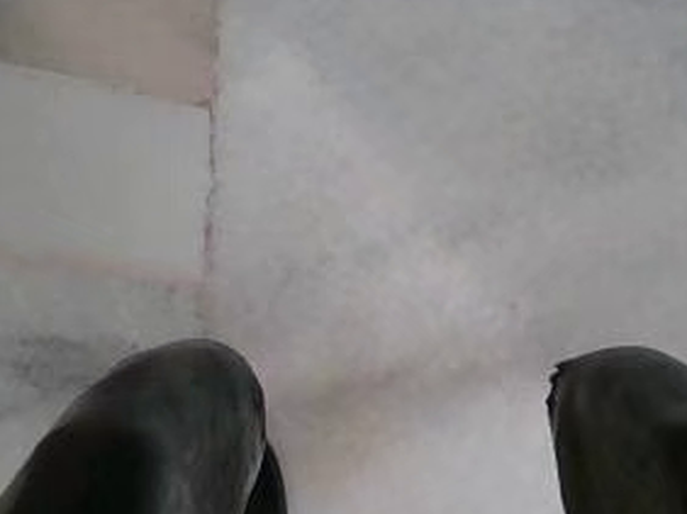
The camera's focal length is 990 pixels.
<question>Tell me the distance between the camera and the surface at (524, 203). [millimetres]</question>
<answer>633 mm</answer>
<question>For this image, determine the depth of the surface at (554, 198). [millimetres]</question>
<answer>633 mm</answer>
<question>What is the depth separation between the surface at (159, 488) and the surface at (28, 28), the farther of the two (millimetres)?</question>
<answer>573 mm</answer>
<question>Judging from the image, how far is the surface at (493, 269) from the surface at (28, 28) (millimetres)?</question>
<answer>336 mm</answer>
